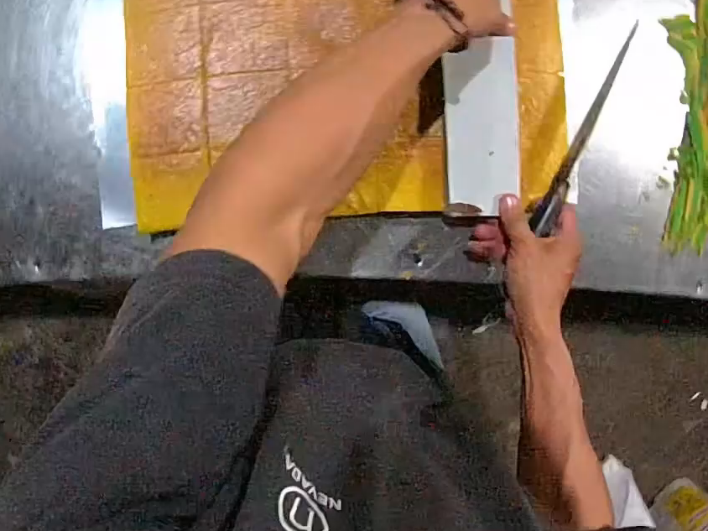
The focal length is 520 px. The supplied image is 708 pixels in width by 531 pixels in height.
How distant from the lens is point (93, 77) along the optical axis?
1.430ft

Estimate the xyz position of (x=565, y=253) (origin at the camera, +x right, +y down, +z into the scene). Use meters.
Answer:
(0.191, -0.016, 0.442)

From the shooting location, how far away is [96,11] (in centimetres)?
42.0

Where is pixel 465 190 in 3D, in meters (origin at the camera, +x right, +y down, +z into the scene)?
(0.102, -0.070, 0.463)

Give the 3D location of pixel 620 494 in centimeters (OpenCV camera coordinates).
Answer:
(92.8, 73.6, 146.3)

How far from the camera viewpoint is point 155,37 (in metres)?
0.42

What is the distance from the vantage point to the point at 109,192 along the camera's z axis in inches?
18.24

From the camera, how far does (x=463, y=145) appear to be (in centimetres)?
45.4

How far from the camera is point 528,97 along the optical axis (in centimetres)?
46.5

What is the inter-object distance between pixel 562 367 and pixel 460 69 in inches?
10.93

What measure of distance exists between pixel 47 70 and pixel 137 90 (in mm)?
115

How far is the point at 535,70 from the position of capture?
0.46 m

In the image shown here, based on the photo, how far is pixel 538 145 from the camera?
1.550 feet

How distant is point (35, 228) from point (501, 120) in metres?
0.47

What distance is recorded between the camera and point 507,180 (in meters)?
0.47
